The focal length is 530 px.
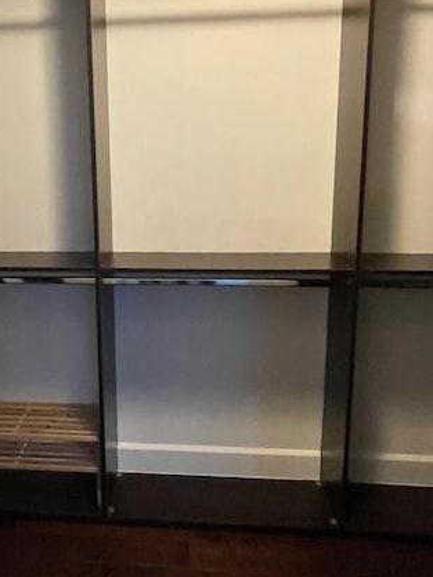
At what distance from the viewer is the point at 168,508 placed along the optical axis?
2.24 metres

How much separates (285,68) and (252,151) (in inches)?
13.0

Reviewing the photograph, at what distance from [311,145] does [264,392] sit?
1055 millimetres

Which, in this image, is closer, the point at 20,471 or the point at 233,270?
the point at 233,270

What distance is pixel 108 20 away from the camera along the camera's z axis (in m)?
1.90

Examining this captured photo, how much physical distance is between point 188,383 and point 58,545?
0.81 meters

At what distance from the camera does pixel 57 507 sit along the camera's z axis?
2.20m

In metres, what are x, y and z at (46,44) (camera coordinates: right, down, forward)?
(-0.66, -0.95, 1.90)

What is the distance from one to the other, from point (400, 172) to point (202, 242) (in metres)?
0.80

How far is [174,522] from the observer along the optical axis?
2.18 m

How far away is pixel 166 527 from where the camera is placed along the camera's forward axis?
2.19m

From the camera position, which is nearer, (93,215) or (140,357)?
(93,215)

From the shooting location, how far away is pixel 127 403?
93.6 inches

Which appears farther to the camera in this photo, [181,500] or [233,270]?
[181,500]

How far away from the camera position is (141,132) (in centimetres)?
202

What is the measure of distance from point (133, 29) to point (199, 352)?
1.34 m

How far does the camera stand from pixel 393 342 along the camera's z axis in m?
2.31

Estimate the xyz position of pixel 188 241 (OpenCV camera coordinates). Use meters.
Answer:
(-0.12, -0.20, 2.16)

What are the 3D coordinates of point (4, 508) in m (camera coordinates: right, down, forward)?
(-0.88, 0.90, 2.16)

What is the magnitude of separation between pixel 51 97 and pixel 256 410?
1574 millimetres

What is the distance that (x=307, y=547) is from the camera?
7.07 feet
